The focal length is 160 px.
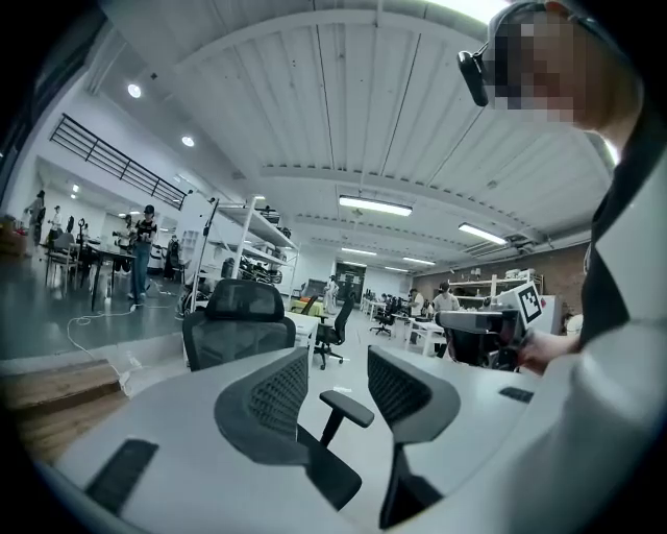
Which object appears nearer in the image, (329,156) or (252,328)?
(252,328)

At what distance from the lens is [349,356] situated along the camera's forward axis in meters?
2.599

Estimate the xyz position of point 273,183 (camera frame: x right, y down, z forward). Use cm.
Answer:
(-116.5, -156.0, 260.3)

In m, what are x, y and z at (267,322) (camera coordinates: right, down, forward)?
(-0.337, 0.272, 0.709)

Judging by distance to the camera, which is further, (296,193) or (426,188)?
(296,193)

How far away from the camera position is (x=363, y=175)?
82.72 inches

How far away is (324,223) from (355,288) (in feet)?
6.880

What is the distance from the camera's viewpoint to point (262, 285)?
716 mm

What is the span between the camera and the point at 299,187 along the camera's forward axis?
9.125 feet

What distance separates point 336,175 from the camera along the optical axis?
2183 millimetres

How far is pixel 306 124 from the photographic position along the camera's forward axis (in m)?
1.441

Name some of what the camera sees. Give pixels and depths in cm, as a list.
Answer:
- chair armrest (346,407): 46.5 cm

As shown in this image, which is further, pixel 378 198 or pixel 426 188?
pixel 378 198

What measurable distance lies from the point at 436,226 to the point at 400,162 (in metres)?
2.111

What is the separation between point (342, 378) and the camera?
190.1 centimetres

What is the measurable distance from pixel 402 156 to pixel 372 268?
3.420 metres

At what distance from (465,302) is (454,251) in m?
1.477

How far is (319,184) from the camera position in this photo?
2.605 m
